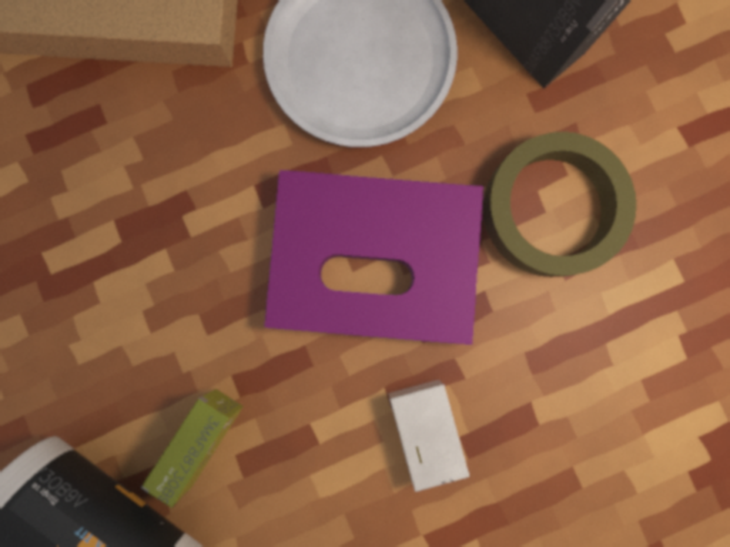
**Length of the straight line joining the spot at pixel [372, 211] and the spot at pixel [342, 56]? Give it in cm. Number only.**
12.8

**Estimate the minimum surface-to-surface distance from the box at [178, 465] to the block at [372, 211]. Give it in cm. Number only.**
6.0

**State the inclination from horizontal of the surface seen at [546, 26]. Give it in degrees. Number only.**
90

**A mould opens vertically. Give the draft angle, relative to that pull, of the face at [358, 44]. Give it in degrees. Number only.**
90

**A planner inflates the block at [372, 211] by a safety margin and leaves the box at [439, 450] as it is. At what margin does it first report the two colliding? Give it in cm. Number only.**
2.9

